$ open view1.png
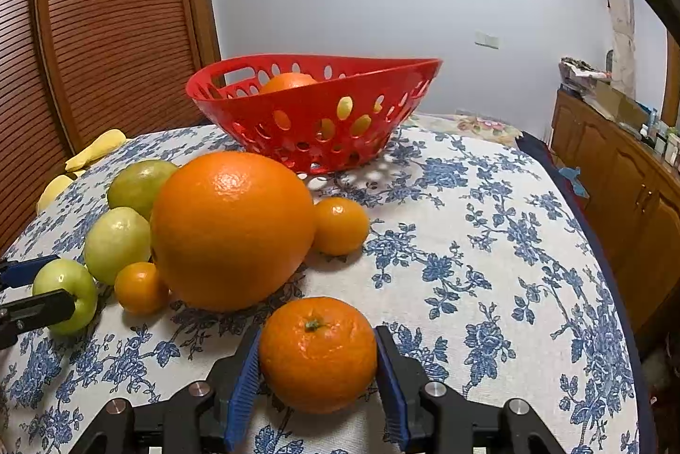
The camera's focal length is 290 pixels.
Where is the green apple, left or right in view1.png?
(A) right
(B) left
B
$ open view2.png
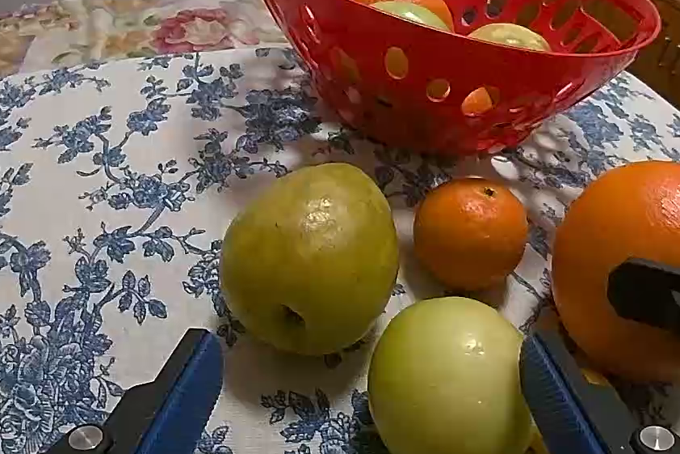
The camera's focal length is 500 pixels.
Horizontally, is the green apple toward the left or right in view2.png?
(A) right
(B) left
A
